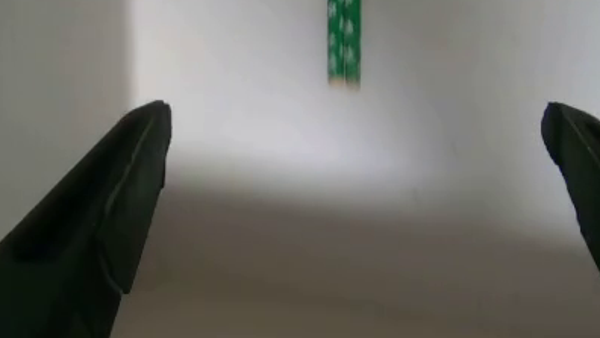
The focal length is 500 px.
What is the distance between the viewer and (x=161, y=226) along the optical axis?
0.275 meters

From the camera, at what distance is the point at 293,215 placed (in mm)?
263

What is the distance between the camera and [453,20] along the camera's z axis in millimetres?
207

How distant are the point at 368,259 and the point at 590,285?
0.383 ft

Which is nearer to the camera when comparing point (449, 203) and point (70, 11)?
point (70, 11)

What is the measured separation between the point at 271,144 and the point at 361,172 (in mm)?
47

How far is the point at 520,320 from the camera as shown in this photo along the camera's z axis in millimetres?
271

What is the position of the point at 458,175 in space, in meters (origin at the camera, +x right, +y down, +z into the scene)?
(0.077, 0.003, 0.241)

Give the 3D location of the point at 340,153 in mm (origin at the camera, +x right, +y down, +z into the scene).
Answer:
(20, -8, 245)

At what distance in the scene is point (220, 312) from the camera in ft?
0.873

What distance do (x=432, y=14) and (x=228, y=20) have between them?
91mm

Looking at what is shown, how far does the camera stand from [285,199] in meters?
0.260

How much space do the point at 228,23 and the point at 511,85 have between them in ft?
0.430

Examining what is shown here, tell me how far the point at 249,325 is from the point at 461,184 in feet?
0.422

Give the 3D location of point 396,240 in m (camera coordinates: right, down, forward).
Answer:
(0.051, 0.037, 0.263)

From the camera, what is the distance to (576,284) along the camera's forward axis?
0.258 m

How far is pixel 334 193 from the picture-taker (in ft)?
0.836

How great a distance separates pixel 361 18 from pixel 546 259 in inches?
6.17

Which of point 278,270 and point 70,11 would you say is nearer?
point 70,11

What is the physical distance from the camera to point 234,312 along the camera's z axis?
0.875 feet
